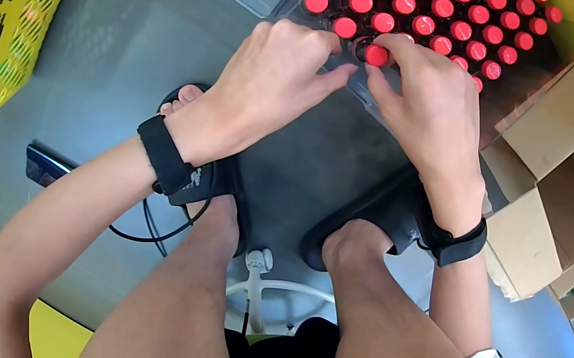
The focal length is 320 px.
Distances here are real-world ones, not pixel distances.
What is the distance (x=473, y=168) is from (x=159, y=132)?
259 millimetres

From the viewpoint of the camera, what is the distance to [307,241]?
53.9cm

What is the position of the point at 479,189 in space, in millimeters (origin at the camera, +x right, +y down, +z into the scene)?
(171, 6, 248)

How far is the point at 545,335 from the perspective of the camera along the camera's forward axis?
1524mm

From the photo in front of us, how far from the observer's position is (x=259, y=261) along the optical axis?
0.54 meters

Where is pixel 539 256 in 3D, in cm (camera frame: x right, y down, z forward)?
(32.7, 9.3, 31.0)

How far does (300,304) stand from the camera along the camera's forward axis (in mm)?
740

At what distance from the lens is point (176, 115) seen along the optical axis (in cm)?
24.2

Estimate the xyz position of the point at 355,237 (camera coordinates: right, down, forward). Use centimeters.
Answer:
(9.7, 8.3, 43.8)

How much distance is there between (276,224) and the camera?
21.64 inches

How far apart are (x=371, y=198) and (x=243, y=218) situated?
0.663ft

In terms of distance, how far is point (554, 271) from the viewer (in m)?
0.33

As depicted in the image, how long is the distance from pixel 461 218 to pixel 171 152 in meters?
0.24

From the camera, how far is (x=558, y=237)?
1.132ft

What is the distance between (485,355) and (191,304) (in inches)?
11.88

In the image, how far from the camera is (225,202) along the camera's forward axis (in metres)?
0.41
